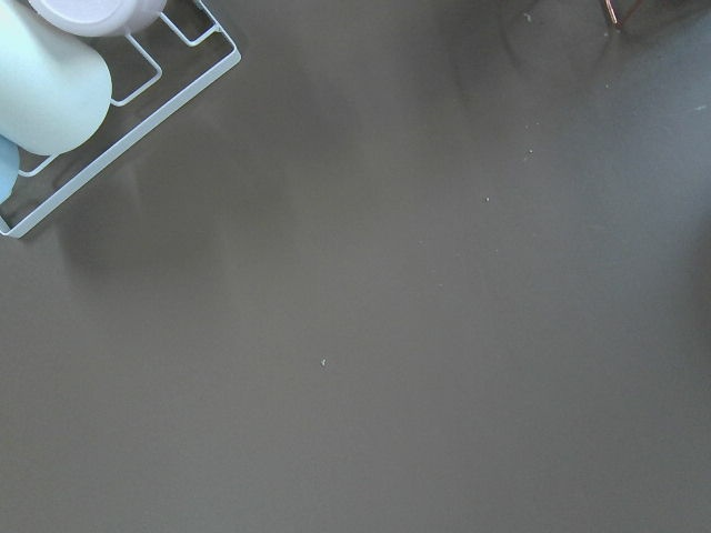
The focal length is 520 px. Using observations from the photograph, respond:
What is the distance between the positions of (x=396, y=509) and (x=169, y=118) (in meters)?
0.341

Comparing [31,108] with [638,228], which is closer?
[31,108]

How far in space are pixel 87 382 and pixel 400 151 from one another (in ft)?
0.964

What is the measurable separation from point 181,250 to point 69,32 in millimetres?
162

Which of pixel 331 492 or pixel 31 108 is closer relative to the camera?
pixel 31 108

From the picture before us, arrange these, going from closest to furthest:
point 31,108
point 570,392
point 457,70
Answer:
point 31,108 → point 570,392 → point 457,70

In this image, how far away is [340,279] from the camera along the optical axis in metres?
0.387

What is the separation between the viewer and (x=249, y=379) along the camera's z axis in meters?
0.383

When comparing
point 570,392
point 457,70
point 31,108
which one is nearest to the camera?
point 31,108

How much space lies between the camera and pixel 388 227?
1.276 ft

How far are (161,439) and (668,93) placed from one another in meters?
0.459

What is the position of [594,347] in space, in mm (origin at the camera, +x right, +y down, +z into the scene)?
(173, 56, 374)

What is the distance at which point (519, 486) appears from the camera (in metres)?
0.368

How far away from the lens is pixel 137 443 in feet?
1.254

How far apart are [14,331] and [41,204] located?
99mm

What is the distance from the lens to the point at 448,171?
1.282 ft

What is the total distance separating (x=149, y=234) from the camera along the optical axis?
39.7 centimetres

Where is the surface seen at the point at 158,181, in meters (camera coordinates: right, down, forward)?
(-0.153, -0.068, 0.400)

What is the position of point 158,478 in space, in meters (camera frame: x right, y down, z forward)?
(-0.145, 0.153, 0.379)

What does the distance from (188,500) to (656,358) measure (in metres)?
0.354

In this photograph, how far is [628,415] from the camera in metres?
0.369

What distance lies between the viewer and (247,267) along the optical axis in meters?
0.391
